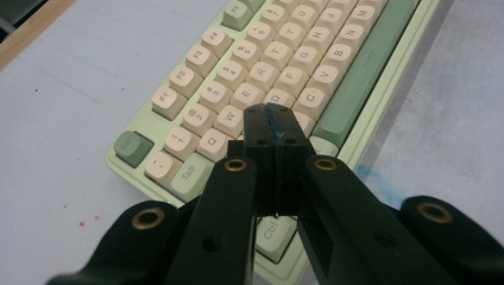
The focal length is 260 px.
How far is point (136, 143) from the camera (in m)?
0.158
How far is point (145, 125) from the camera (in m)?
0.173
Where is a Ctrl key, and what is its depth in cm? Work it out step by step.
Location: (132, 145)
Edge pixels: (117, 138), (144, 156)
Size in pixels = √((144 - 117)² + (156 - 138)²) = 32 px
Actual size ≈ 2.0 cm
Depth = focal length · actual size / size in pixels = 260 · 2.0 / 32 = 16.2 cm
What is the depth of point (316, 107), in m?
0.151
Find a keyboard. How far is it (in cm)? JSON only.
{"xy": [312, 56], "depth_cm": 16.6}
